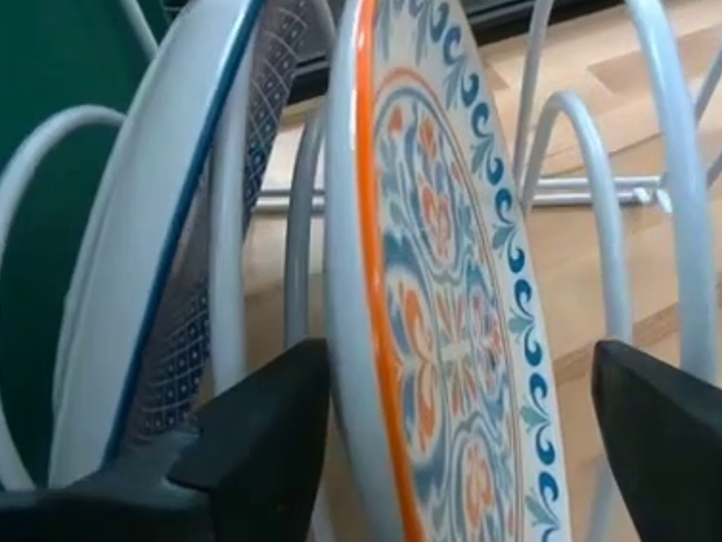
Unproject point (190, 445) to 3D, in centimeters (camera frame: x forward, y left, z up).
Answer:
(6.8, 1.8, -1.9)

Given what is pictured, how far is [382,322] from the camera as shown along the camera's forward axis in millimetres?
98

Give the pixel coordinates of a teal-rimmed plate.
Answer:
[182,234]

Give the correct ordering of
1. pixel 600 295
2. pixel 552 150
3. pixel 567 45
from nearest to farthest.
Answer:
pixel 600 295
pixel 552 150
pixel 567 45

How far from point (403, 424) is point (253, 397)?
0.091ft

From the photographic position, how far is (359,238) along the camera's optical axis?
99mm

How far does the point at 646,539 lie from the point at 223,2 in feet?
0.351

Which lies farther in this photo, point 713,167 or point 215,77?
point 713,167

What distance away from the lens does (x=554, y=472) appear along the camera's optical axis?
0.688 ft

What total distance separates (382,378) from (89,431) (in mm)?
45

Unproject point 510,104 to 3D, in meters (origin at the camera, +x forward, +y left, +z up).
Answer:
(0.376, -0.093, 0.103)

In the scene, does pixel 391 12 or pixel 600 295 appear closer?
pixel 391 12

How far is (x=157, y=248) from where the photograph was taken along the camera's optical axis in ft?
0.318

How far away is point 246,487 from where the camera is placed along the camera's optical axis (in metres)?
0.067

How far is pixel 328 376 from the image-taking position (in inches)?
3.89

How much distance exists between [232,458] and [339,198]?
48 mm

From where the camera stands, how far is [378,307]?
0.321ft

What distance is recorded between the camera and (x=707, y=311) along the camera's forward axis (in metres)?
0.087
